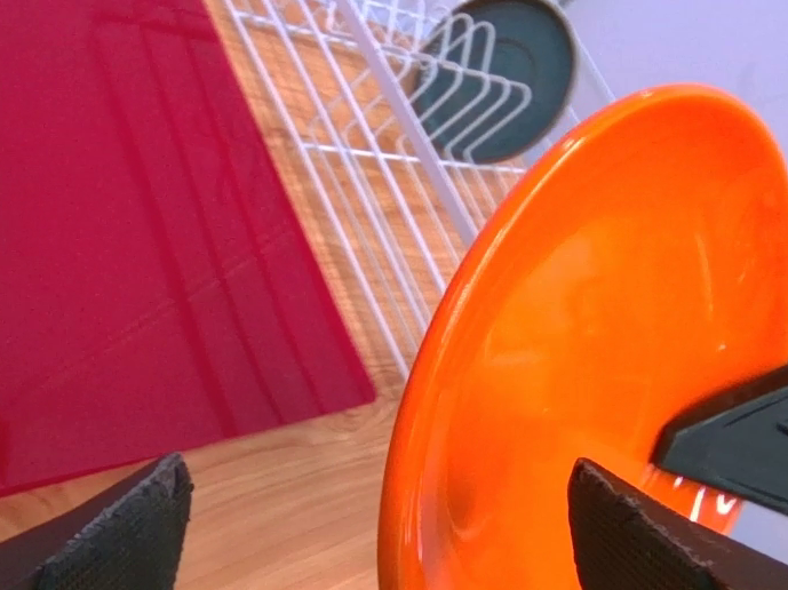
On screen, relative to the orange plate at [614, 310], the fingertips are lower.
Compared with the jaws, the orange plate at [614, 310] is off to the right.
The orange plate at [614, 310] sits 7 inches from the camera.
